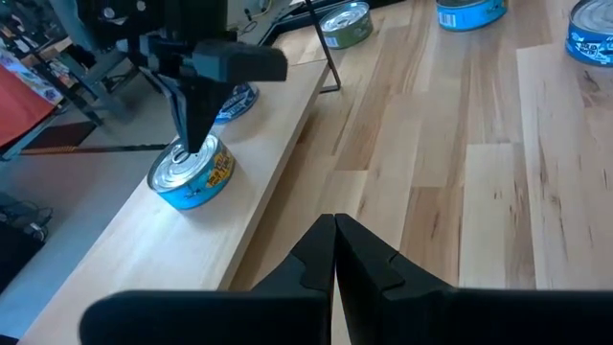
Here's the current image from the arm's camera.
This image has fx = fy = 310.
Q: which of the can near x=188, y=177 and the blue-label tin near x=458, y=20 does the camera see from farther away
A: The blue-label tin
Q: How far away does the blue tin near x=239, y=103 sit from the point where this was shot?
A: 0.389m
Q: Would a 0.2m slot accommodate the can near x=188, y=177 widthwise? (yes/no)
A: Yes
